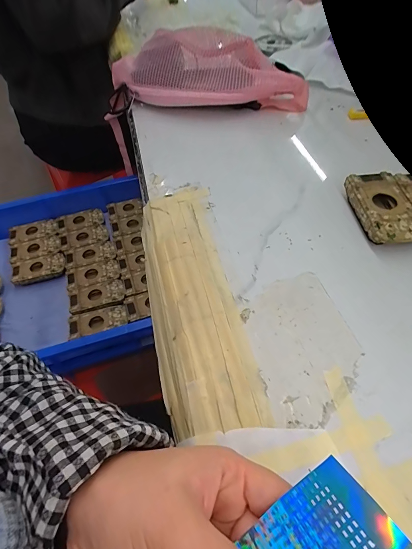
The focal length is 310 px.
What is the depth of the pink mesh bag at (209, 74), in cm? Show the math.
Edges: (111, 74), (307, 81)
True size ≈ 30.6 cm
Apparent size = sqrt((307 - 111)^2 + (81 - 74)^2) = 196 px
Depth = focal length * true size / apparent size = 310 * 30.6 / 196 = 48.4 cm
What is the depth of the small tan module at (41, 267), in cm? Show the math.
Edges: (11, 276), (65, 263)
True size ≈ 10.9 cm
Apparent size = sqrt((65 - 11)^2 + (276 - 263)^2) = 56 px
Depth = focal length * true size / apparent size = 310 * 10.9 / 56 = 60.3 cm
